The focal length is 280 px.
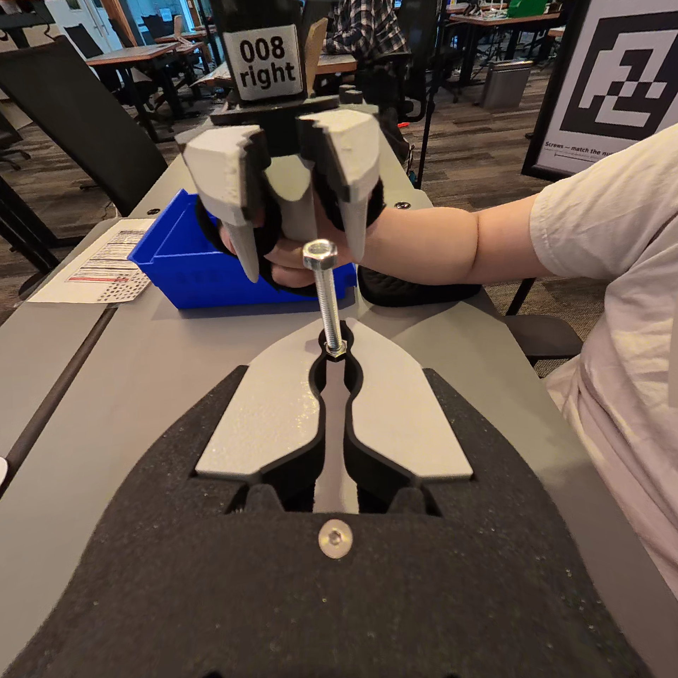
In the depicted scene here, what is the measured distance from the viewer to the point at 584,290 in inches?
54.94

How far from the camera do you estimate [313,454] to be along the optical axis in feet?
0.229

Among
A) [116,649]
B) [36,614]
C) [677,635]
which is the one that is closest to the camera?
[116,649]

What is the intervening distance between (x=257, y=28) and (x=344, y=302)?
30.7cm

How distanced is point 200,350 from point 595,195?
1.559 feet

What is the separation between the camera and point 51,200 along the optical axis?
2.595 m

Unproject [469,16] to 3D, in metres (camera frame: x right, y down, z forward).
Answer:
(1.483, -3.677, 3.242)

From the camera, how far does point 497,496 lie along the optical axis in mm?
60

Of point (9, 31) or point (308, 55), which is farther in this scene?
point (9, 31)

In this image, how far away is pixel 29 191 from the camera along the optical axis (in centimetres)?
276.0

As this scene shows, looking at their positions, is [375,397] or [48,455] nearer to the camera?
[375,397]

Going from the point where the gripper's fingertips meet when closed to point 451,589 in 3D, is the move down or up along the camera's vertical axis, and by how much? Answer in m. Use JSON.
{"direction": "down", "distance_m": 0.046}

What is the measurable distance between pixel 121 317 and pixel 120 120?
1.093 meters

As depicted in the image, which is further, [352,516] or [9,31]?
[9,31]

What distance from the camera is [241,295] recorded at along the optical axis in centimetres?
42.1

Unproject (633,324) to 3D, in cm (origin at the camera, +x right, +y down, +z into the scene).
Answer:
(27.9, -1.4, 27.0)

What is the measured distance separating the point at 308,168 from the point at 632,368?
1.060 ft

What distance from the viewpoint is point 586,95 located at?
51.5cm

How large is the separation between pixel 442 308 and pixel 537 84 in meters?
5.488

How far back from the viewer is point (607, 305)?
29.6 centimetres

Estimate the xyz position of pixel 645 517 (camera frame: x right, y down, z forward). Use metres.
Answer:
(0.269, 0.156, 0.250)

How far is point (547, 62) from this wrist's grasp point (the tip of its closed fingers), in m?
6.971

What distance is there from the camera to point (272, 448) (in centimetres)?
6.9

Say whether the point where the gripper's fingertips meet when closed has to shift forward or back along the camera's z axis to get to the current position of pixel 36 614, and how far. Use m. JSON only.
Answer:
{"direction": "forward", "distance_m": 0.080}

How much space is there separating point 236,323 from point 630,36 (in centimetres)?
75.3

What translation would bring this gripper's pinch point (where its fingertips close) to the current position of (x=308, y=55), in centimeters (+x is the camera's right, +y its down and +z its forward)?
(-7.1, -65.2, 51.8)

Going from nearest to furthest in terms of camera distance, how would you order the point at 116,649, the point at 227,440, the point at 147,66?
the point at 116,649
the point at 227,440
the point at 147,66
